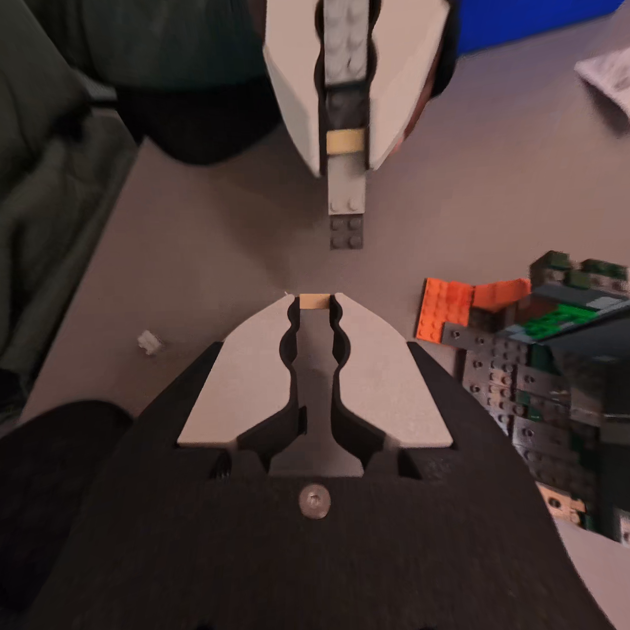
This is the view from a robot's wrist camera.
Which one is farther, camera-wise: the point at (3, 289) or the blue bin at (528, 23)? The blue bin at (528, 23) is more distant.
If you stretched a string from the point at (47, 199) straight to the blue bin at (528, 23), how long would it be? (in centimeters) Estimated: 47.4 centimeters.
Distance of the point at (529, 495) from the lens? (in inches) Depth: 2.1 inches.
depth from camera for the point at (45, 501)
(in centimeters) Approximately 14.3 centimeters.
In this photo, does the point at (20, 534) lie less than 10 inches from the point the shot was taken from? yep
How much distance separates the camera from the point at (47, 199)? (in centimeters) That's 19.0 centimeters.
